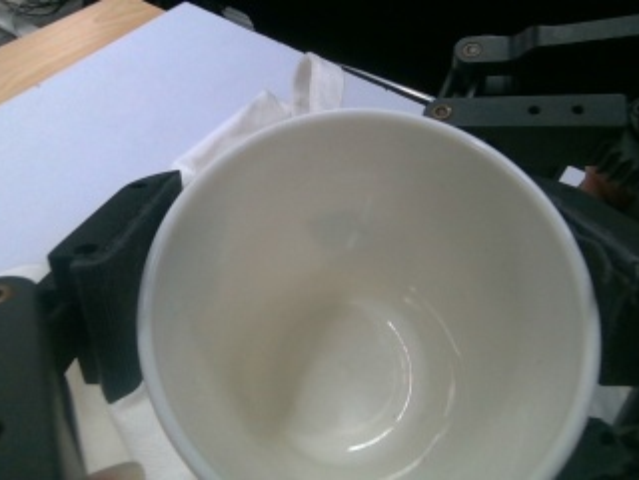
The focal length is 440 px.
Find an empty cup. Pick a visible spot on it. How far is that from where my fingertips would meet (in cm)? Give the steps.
Where the fingertips would meet: at (336, 221), depth ≈ 10.8 cm
Empty cup: at (364, 331), depth ≈ 12.1 cm
Forward = object depth - fingertip depth = 12.1 - 10.8 = 1.3 cm
Right of the fingertips ≈ 0.8 cm
Down from the fingertips ≈ 3.0 cm
Total distance = √(forward² + right² + down²) = √(1.3² + 0.8² + 3.0²) = 3.4 cm
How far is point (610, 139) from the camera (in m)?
0.109
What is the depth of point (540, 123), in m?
0.112
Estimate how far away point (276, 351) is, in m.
0.116
